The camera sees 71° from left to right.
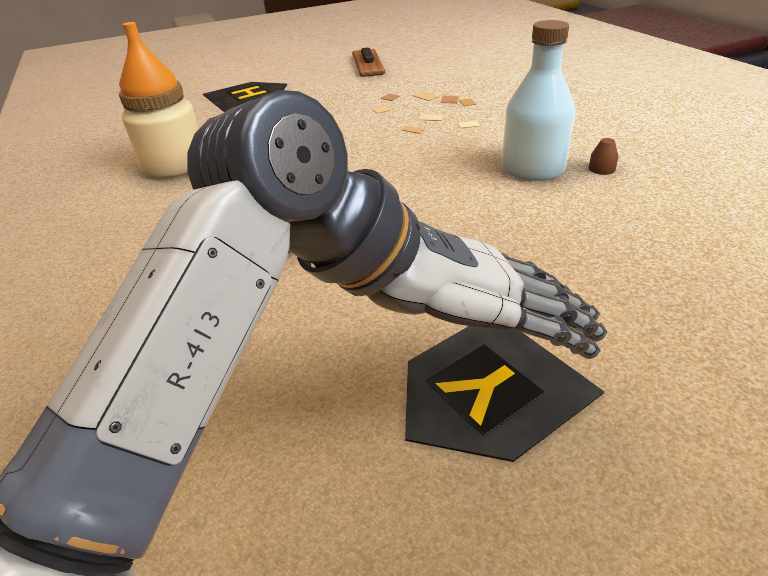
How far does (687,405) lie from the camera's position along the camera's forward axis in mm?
438

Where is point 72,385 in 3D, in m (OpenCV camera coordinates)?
(-0.120, 0.037, 0.207)

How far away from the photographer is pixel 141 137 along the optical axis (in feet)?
2.519

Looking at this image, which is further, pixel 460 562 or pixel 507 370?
pixel 507 370

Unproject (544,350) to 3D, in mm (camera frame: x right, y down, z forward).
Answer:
(146, 57, 490)

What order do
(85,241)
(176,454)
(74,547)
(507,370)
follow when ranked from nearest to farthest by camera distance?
(74,547) < (176,454) < (507,370) < (85,241)

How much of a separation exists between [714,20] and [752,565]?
267.8 centimetres

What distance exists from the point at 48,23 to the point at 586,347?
3571mm

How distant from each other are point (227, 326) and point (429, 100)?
0.872m

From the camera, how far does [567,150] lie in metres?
0.729

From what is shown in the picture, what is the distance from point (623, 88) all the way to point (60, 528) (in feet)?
3.548

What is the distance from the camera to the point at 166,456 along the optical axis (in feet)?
0.675

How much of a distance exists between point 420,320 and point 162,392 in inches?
13.88

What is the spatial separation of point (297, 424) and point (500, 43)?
3.686ft

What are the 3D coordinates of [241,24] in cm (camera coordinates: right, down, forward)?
(-41.2, -76.2, 155.9)

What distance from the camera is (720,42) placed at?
6.850 ft

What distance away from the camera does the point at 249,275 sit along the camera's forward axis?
227mm

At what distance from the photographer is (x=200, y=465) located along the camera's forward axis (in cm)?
42.0

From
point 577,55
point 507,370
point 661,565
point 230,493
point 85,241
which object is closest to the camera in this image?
point 661,565

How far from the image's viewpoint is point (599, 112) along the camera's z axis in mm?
915

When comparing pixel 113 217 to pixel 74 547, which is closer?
pixel 74 547

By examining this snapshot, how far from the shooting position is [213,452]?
429mm

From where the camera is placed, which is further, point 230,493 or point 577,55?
point 577,55
